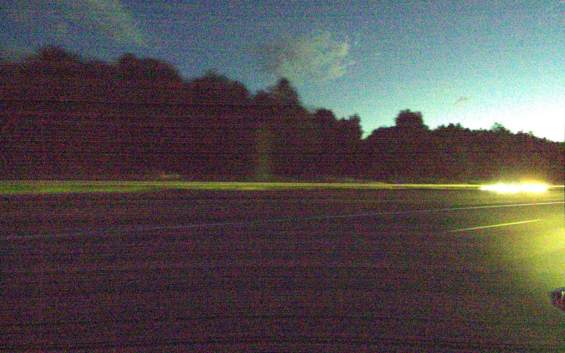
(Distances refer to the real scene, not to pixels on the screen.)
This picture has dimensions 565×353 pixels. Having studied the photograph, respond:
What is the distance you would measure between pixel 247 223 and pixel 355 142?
69220 mm

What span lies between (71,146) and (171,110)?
15668 mm

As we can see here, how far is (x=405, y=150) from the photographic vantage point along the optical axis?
2991 inches

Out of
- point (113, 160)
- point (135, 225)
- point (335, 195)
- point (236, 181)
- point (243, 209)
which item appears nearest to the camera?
point (135, 225)

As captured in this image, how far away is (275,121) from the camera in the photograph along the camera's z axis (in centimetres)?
5647

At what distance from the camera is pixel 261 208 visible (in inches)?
425

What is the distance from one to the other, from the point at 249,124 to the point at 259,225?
46385 millimetres

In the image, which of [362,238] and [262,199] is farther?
[262,199]

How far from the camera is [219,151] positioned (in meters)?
55.7

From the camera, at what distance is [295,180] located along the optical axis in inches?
1572

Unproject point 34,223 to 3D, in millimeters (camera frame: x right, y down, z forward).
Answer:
(-6393, 1107, 7403)

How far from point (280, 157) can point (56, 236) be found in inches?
2090

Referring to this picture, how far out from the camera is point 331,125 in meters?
79.5

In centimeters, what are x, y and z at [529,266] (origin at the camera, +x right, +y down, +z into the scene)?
(436, 150, 516)

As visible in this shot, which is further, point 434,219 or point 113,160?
point 113,160

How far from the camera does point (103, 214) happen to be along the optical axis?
8.28 m

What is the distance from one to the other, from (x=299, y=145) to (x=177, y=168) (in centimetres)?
2347

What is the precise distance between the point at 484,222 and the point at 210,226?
9376 mm

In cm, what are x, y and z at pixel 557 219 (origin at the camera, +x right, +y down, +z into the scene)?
(1090, 156, 1158)

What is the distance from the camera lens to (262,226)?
841 centimetres

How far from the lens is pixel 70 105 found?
133ft

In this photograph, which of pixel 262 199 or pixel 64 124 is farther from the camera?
pixel 64 124

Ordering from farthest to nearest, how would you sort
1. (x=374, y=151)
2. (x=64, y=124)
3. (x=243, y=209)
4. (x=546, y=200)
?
(x=374, y=151), (x=64, y=124), (x=546, y=200), (x=243, y=209)
